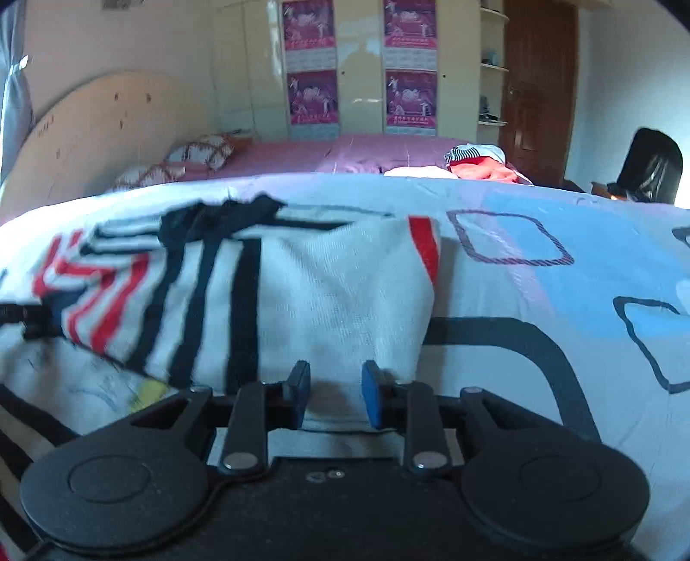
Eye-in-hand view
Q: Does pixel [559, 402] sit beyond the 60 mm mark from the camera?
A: Yes
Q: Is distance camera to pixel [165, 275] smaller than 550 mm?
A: Yes
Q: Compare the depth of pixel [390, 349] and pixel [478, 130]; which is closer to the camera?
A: Pixel [390, 349]
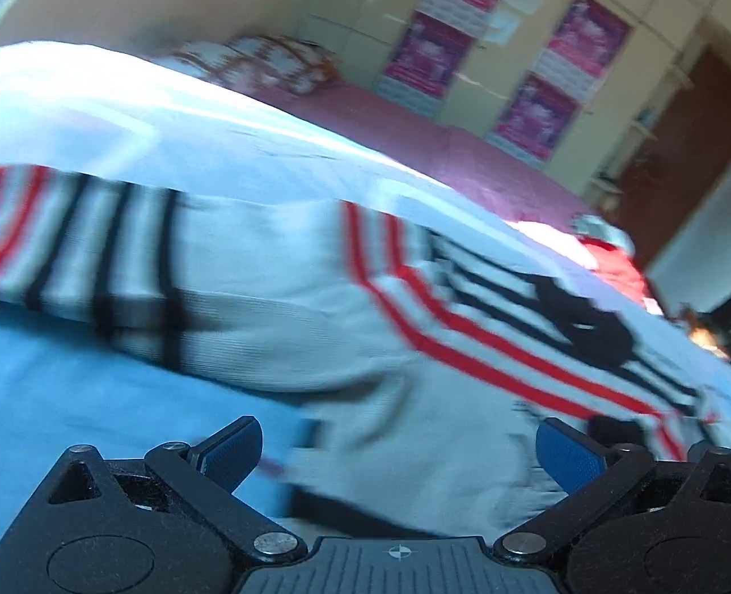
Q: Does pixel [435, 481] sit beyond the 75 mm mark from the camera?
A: Yes
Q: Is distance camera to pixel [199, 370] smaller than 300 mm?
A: Yes
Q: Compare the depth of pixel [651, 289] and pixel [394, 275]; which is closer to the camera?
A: Pixel [394, 275]
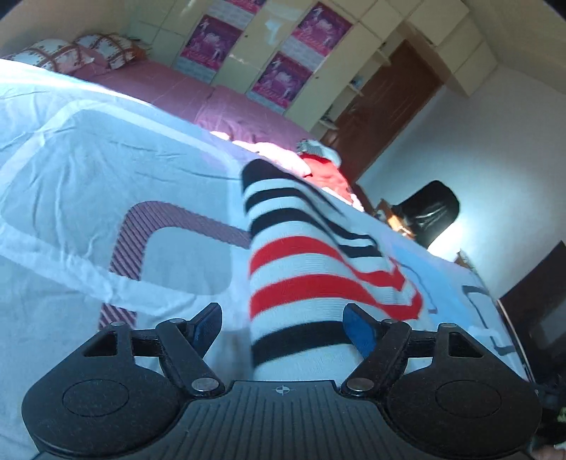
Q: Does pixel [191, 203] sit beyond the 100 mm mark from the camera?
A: Yes
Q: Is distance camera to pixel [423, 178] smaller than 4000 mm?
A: Yes
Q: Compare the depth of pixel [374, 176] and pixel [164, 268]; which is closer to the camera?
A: Pixel [164, 268]
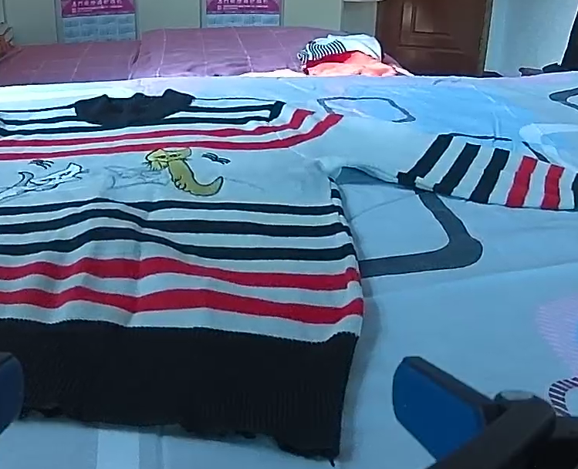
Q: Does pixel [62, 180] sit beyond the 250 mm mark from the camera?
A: Yes
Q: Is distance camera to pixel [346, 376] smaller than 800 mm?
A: Yes
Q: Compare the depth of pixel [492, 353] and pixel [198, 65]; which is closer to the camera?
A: Pixel [492, 353]
